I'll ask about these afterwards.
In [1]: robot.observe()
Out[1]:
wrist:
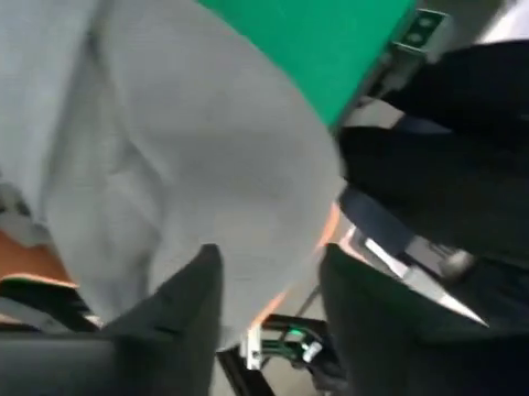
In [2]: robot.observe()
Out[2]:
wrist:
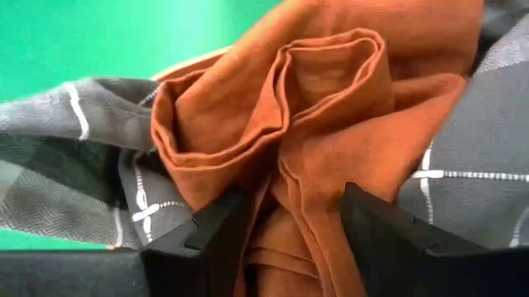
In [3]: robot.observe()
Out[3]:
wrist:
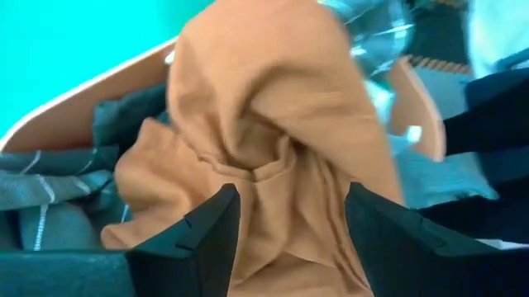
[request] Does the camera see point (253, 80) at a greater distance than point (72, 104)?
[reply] no
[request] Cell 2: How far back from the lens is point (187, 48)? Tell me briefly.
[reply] Roughly 27.2 centimeters from the viewpoint.
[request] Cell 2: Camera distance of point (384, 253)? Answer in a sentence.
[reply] That's 7.2 centimeters.
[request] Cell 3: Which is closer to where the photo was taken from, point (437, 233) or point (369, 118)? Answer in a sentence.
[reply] Point (437, 233) is closer.
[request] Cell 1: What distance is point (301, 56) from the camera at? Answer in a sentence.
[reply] The depth is 36.9 centimeters.
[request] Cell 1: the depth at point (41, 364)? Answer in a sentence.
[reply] That's 3.4 centimeters.
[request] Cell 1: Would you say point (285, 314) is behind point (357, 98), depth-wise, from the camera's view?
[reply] yes
